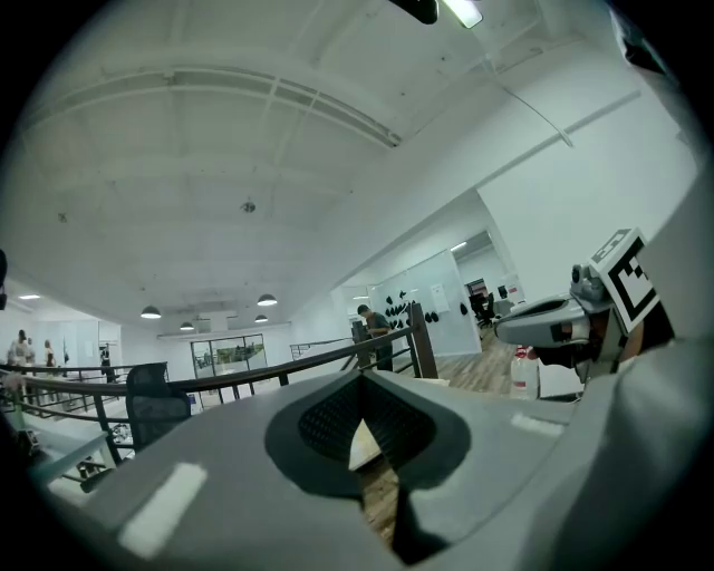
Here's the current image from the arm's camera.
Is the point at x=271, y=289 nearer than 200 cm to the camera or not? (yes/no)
no
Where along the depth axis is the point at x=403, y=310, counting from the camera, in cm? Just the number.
456.2
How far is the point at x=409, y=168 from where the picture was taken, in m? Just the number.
1.834
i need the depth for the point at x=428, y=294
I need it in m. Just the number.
3.936
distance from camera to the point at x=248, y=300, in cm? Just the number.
527.3
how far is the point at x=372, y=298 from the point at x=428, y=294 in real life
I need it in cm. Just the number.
182.0
